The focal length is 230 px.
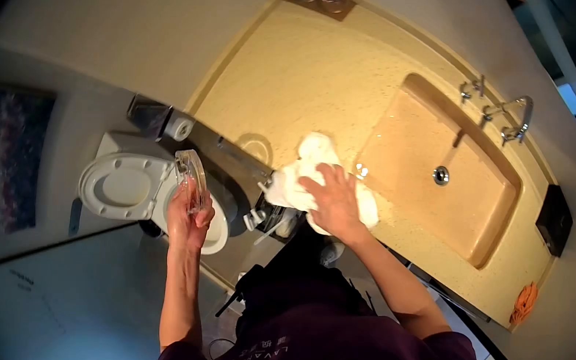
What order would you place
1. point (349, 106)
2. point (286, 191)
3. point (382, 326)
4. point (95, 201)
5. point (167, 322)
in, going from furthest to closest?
point (95, 201) > point (349, 106) > point (286, 191) > point (167, 322) > point (382, 326)

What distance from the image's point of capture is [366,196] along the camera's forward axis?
0.496 metres

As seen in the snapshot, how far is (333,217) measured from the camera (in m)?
0.429

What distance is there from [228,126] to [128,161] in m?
0.586

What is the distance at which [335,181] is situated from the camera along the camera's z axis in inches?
17.61

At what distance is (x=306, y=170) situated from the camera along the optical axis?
0.499 metres

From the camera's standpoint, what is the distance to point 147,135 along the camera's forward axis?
1.073 meters

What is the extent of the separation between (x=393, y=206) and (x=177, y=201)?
0.486 meters

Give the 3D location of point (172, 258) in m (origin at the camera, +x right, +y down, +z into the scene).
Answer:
(-0.198, 0.131, 0.330)

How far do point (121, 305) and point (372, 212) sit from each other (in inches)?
78.51

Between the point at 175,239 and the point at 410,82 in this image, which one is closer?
the point at 175,239

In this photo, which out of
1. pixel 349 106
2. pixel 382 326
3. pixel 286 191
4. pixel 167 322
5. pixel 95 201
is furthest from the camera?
pixel 95 201

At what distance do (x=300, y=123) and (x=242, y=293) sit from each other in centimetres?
46.1

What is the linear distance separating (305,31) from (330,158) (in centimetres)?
38.0

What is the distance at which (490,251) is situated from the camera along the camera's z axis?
0.501m

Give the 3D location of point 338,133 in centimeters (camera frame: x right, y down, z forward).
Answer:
(12.3, -11.4, 53.3)

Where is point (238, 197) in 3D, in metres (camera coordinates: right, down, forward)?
(-0.308, 0.109, 1.381)

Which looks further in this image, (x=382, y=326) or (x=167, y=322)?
(x=167, y=322)

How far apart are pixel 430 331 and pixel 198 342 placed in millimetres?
395

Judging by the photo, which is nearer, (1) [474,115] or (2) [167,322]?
(2) [167,322]

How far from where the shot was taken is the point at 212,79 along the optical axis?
1.813ft

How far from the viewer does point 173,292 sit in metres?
0.319

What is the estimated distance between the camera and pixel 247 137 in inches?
22.44
